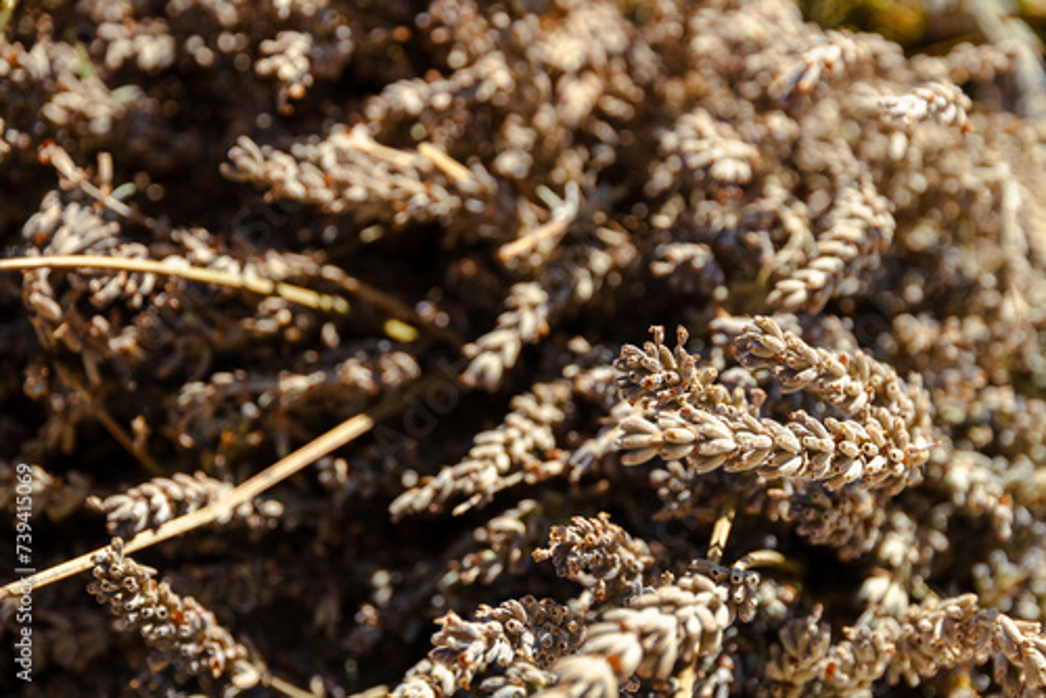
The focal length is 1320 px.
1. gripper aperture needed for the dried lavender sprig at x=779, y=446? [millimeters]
11 mm.
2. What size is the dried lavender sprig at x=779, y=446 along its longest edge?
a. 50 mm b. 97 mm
a.
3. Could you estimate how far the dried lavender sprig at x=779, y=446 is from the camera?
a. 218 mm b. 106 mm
a.
